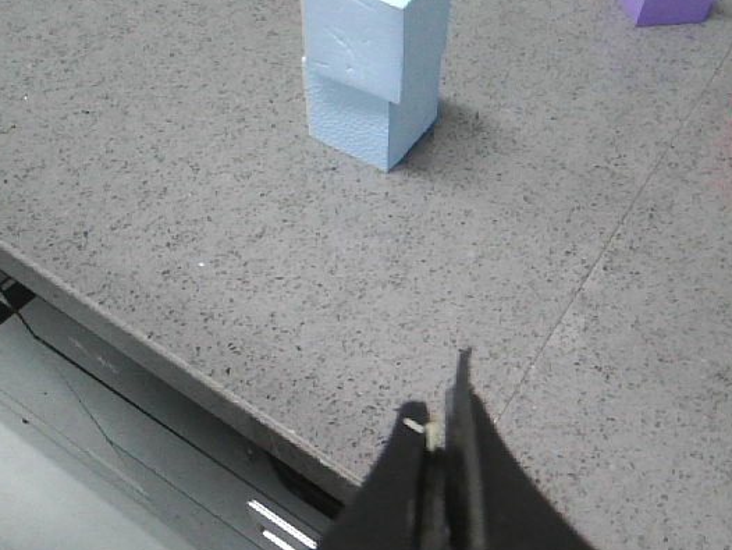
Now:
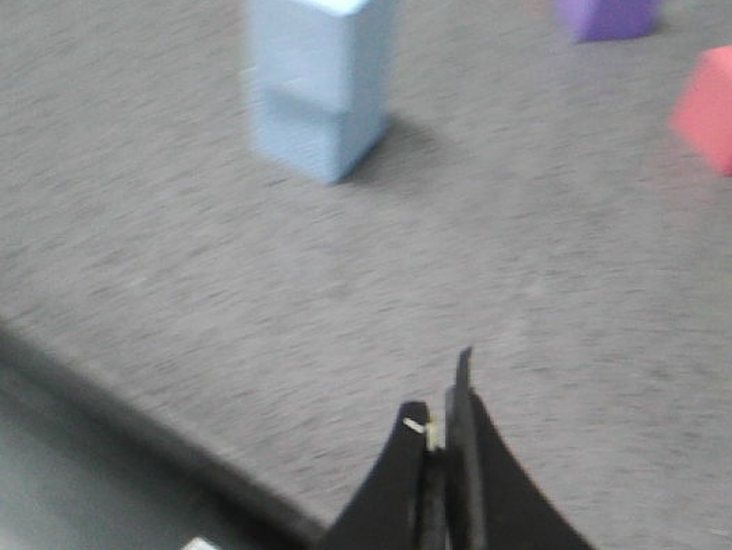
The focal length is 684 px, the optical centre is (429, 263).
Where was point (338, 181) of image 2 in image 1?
[392, 169]
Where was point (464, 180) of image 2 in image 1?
[519, 170]
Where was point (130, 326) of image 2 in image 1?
[191, 311]
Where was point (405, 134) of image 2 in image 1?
[458, 121]
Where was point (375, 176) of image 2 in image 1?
[428, 164]
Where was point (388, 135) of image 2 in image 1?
[441, 123]
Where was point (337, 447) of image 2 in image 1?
hidden
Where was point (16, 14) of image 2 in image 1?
out of view
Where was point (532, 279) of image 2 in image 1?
[589, 273]
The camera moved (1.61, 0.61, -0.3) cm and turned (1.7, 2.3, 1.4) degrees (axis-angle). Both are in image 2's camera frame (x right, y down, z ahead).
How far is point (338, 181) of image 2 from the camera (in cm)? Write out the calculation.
Same point in image 1: (392, 169)
Lens distortion: small
With the camera's turn undone = (392, 169) rotated by (-1.7, -2.3, -1.4) degrees = (363, 191)
Shift in x = 363 - 338 = 25 px
Pixels from centre = 363 - 429 = -66 px
Depth = (focal length * move right - pixels from centre * move ahead) / shift = (684 * 1.61 - (-66) * (-0.3)) / 25 = (1101.24 - 19.8) / 25 = 1081.44 / 25 = 43.3 cm
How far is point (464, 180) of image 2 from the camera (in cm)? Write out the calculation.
Same point in image 1: (519, 170)
Lens distortion: small
With the camera's turn undone = (519, 170) rotated by (-1.7, -2.3, -1.4) degrees = (489, 189)
Shift in x = 489 - 464 = 25 px
Pixels from centre = 489 - 429 = 60 px
Depth = (focal length * move right - pixels from centre * move ahead) / shift = (684 * 1.61 - 60 * (-0.3)) / 25 = (1101.24 - (-18)) / 25 = 1119.24 / 25 = 44.8 cm
